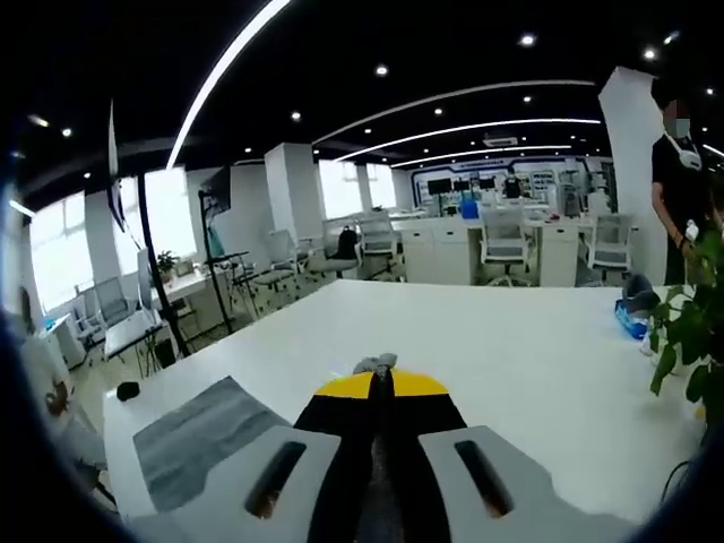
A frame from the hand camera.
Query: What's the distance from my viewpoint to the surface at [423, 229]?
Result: Around 2649 millimetres.
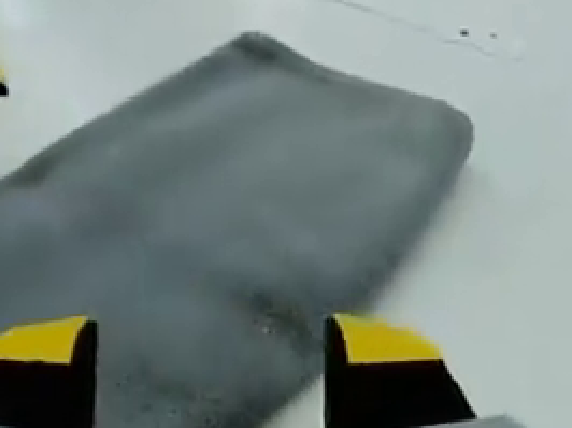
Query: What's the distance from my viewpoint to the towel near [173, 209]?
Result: Around 213 millimetres.
